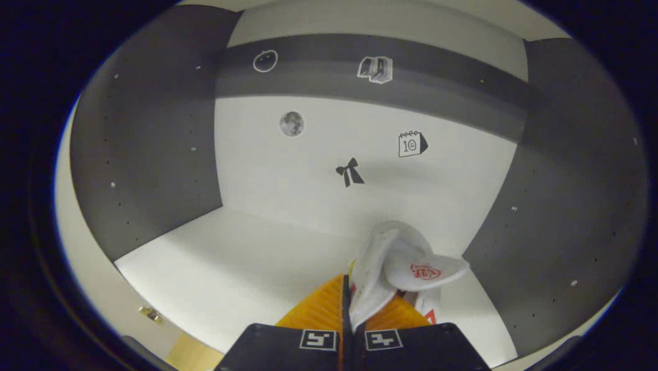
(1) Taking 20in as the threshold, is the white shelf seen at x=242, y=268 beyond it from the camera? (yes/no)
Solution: no
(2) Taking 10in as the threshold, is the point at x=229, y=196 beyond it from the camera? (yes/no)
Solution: yes
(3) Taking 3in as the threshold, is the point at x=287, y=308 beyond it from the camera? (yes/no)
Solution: yes
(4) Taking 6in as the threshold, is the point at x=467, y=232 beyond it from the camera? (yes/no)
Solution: yes
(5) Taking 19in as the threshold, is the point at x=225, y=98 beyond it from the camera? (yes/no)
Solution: no
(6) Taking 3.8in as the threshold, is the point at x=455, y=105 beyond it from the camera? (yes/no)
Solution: yes
